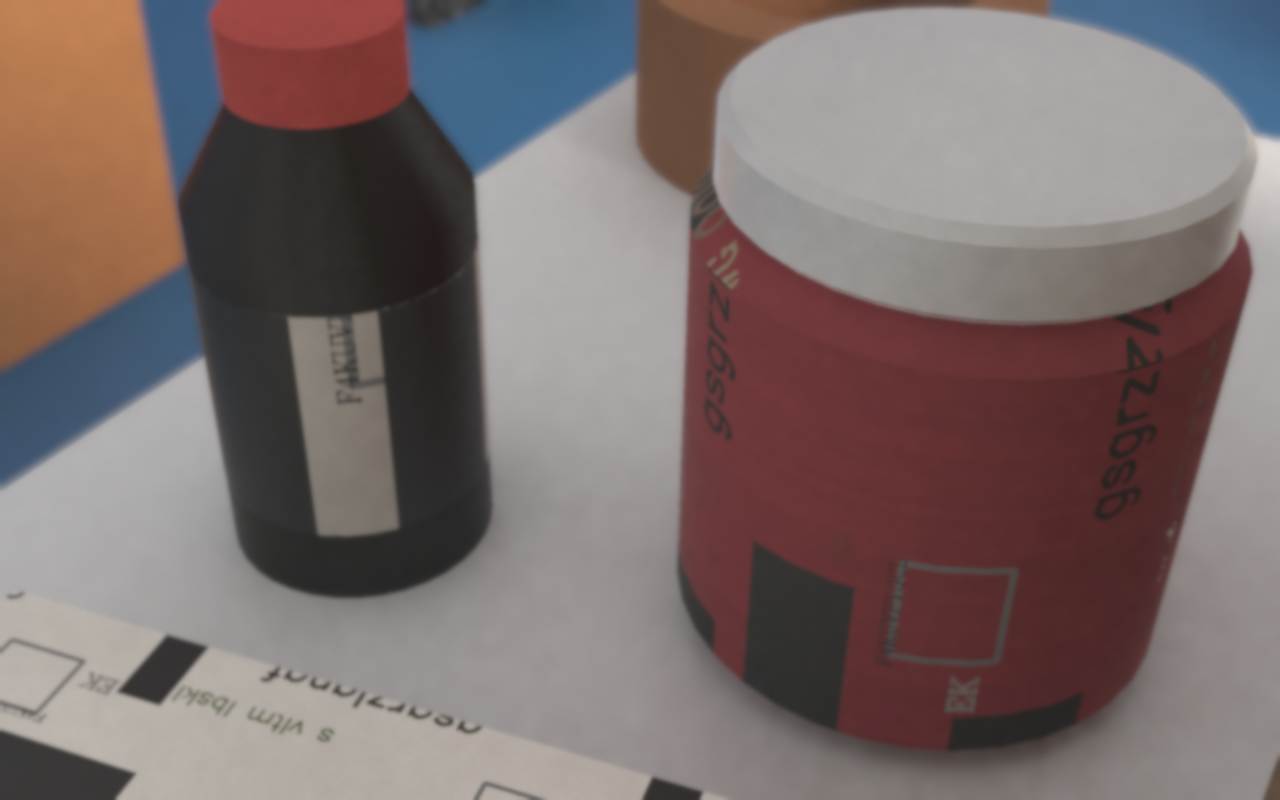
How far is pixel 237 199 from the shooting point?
245 millimetres

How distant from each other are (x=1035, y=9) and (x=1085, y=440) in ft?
0.69

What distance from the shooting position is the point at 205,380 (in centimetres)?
34.0

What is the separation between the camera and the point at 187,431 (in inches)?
12.80

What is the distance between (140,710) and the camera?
23.2 cm

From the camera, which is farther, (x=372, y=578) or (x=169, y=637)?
(x=372, y=578)

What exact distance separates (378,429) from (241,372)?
2.4cm

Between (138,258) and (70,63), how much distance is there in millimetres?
216

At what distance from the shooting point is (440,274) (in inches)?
10.10

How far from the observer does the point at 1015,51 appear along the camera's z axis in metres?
0.25

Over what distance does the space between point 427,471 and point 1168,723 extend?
133mm

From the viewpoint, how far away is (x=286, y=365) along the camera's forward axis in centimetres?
25.5

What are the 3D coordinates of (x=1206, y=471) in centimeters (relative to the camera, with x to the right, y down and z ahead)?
(11.5, 1.5, 31.9)

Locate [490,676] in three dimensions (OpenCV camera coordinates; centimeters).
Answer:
(-2.6, 4.8, 26.9)

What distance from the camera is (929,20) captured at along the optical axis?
25.6 cm

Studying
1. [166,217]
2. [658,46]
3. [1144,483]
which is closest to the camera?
[1144,483]

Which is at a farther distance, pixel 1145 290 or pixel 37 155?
pixel 37 155

